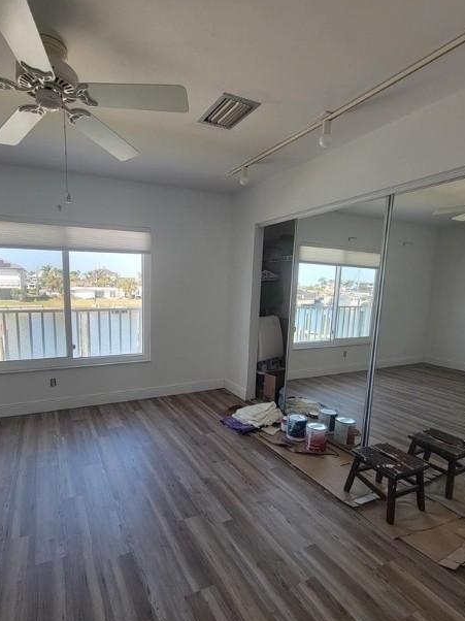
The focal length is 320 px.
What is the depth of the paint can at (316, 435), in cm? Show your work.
Opposite edges: (316, 422), (316, 452)
True size ≈ 28.1 cm
Size in the image = 452 - 422 = 30 px
Distance = focal length * true size / size in the image = 320 * 28.1 / 30 = 299.7 cm
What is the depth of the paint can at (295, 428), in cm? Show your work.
Opposite edges: (296, 413), (296, 440)
True size ≈ 26.9 cm
Size in the image = 440 - 413 = 27 px
Distance = focal length * true size / size in the image = 320 * 26.9 / 27 = 318.8 cm
